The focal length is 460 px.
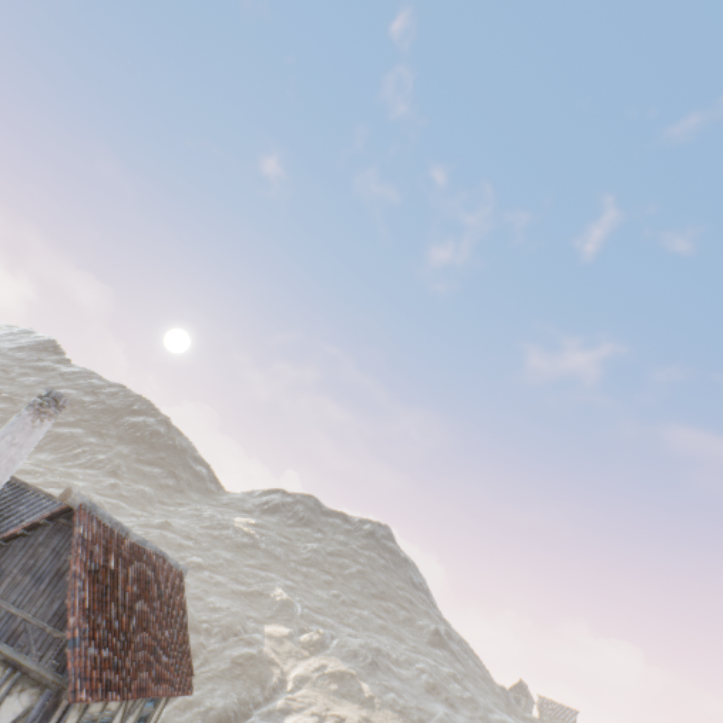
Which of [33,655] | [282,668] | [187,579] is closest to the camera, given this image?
[33,655]

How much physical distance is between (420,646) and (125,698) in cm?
8093

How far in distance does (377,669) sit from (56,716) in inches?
2269

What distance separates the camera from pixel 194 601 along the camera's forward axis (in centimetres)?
5149

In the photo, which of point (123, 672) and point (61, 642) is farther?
point (123, 672)

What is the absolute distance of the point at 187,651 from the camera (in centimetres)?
1409

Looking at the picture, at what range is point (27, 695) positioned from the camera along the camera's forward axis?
8083 millimetres

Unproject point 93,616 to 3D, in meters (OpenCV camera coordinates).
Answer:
(-5.70, 5.44, 9.23)

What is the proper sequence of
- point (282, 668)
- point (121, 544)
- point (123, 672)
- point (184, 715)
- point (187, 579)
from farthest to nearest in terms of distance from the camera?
point (187, 579) → point (282, 668) → point (184, 715) → point (121, 544) → point (123, 672)

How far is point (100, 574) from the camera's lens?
32.6 ft

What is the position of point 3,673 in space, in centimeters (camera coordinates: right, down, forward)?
(-689, 602, 827)

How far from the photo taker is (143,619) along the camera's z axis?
11500 mm

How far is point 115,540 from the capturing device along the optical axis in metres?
11.2

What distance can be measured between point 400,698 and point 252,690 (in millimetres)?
19979

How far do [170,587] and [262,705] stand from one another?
112 feet

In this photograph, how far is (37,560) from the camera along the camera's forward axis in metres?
9.35

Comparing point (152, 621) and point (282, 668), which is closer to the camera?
point (152, 621)

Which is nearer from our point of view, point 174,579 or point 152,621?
point 152,621

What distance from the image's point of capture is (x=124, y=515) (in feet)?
237

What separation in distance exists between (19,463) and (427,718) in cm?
5513

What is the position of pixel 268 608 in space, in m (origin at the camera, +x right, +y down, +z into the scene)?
(-13.02, 34.32, 60.81)

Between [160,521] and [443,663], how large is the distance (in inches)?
2082

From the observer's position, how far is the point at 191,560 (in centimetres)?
6357
